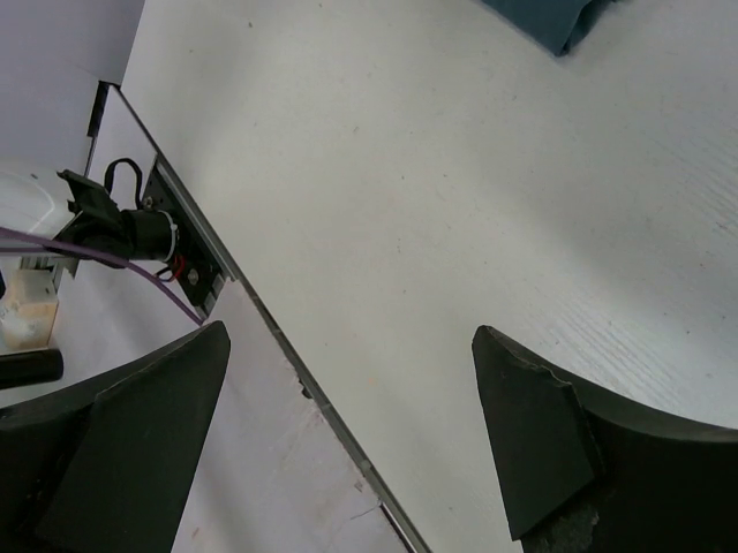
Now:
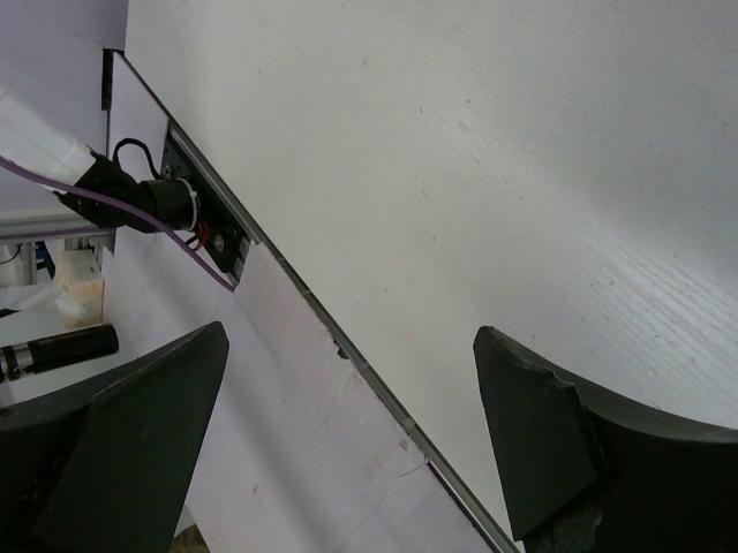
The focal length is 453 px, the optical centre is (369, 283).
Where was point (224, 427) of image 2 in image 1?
hidden
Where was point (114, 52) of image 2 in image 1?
[110, 85]
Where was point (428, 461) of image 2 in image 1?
[381, 503]
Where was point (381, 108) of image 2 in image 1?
[367, 171]
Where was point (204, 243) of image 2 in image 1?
[177, 275]
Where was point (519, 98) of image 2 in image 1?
[488, 178]
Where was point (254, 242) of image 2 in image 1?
[229, 279]
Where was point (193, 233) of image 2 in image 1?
[166, 264]
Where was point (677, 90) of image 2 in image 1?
[613, 189]
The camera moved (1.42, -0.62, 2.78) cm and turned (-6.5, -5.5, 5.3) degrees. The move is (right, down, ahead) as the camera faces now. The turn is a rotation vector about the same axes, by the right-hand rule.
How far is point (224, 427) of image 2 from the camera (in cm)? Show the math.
Match in image 1: hidden, so can't triangulate
Depth by eye ≈ 66.0 cm
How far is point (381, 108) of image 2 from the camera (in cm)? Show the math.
Match in image 1: (367, 171)
Lens distortion: small
Corrected for the turn = (367, 171) rotated by (6.5, 5.5, -5.3) degrees = (398, 113)
Disparity in x = 398 − 381 = 17 px
Pixels from centre = 398 − 369 = 29 px
Depth = (focal length × move right − pixels from centre × move ahead) / disparity = (453 × 1.42 − 29 × 2.78) / 17 = (643.26 − 80.62) / 17 = 562.64 / 17 = 33.1 cm
